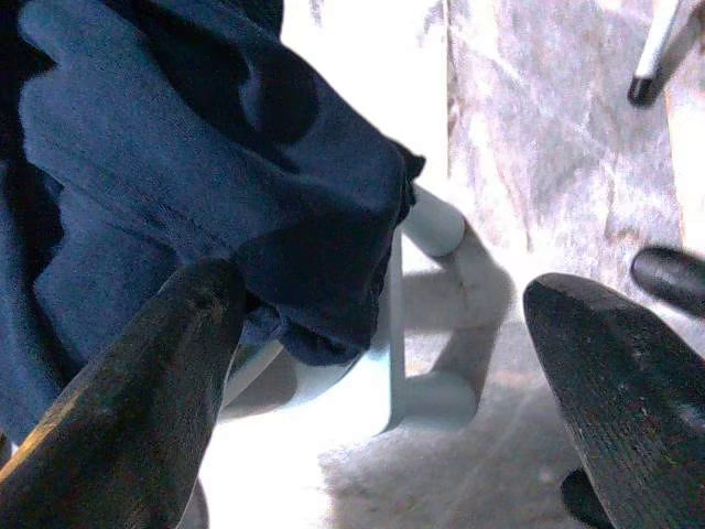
Question: what depth is the point at (647, 313) at
In cm, please. Leave out the unit.
Answer: 7.3

Question: what depth is the point at (693, 62) at
In cm, please. Leave out the unit.
Answer: 59.0

Question: what depth is the point at (368, 203) at
In cm, please. Leave out the unit.
Answer: 16.0

Question: what depth is the point at (429, 246) at
In cm, please. Leave out the unit.
Answer: 65.1

Question: what depth is the point at (662, 249) at
In cm, please. Leave out the unit.
Answer: 56.4

Question: what depth is the point at (138, 263) at
In cm, please. Leave out the unit.
Answer: 12.0

